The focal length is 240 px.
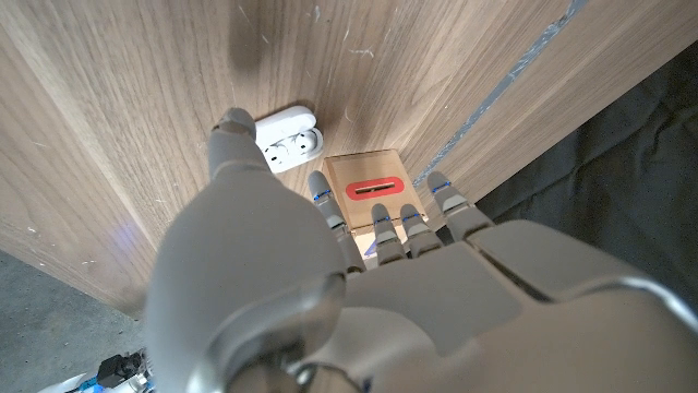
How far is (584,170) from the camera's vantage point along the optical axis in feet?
1.32

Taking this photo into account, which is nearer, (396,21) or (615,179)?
(396,21)

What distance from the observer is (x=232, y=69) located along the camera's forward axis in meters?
0.16

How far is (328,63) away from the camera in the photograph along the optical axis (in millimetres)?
173

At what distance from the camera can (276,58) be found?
15.9cm

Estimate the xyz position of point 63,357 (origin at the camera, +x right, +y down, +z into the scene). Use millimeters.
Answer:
(-667, 338, 579)

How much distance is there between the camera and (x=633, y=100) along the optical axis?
1.138ft

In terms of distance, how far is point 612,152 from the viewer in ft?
1.22

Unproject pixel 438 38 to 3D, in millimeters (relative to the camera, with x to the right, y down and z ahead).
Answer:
(72, -114, 183)

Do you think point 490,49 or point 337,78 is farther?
point 490,49

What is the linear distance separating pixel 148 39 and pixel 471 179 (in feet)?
1.49

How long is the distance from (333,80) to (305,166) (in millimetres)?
96

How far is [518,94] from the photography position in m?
0.27

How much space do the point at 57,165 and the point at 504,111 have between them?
1.370 ft

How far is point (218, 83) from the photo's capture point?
16.1cm

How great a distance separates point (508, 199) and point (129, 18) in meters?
0.60
